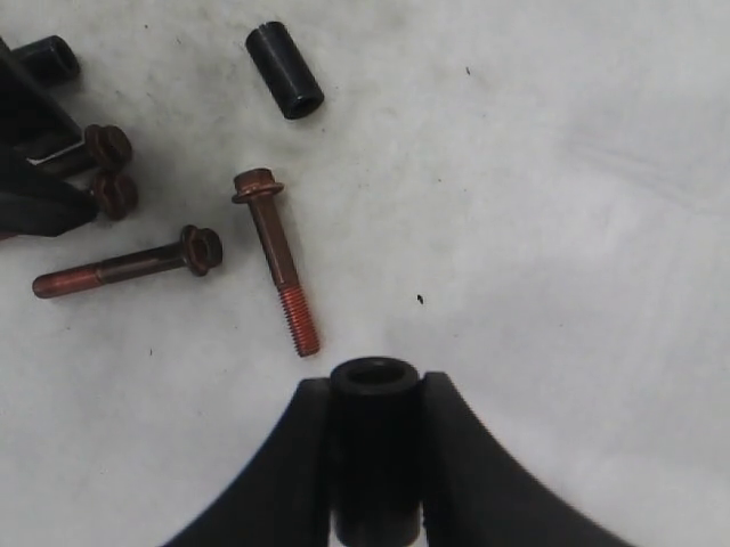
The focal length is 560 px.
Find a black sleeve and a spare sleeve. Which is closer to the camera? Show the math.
Black sleeve: pixel (371, 457), depth ≈ 10.1 cm
Spare sleeve: pixel (286, 71), depth ≈ 20.5 cm
Depths: 10.1 < 20.5
Closer: black sleeve
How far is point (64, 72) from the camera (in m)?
0.22
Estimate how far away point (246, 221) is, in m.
0.21
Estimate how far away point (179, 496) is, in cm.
21.2
